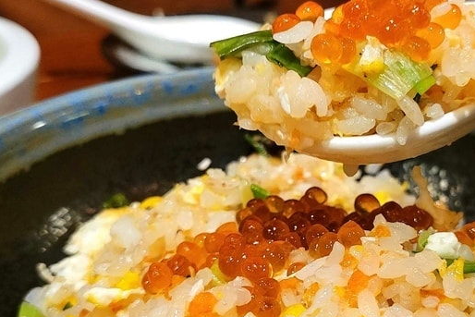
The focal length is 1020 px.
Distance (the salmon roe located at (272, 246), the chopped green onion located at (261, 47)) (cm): 4.3
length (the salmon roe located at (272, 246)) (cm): 6.4
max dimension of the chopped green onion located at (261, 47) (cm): 2.2
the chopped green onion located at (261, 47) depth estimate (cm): 22.0
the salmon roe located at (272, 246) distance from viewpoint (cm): 21.7
